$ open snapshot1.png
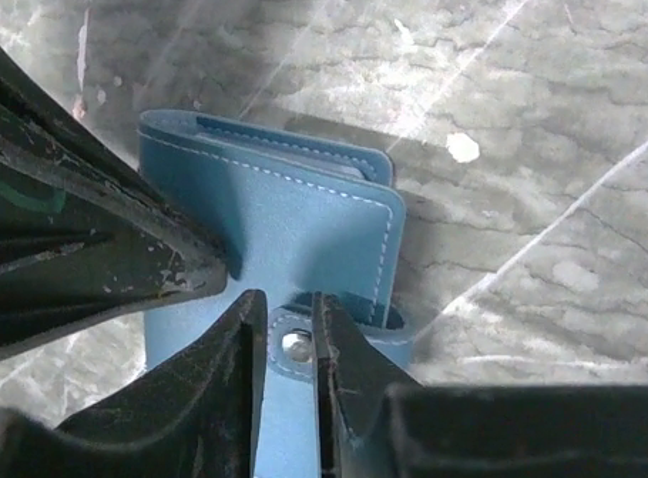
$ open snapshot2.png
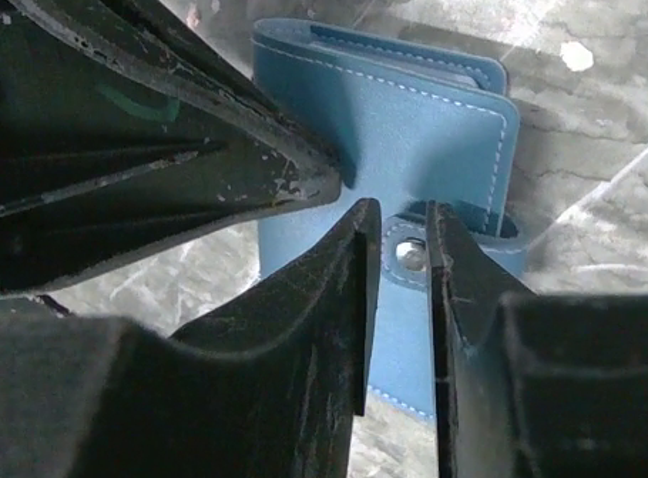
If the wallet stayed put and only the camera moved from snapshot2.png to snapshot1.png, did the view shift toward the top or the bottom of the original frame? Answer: the top
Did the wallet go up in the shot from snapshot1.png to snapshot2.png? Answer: yes
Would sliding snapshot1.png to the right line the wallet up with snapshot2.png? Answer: yes
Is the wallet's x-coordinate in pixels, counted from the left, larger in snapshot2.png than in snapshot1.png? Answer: yes
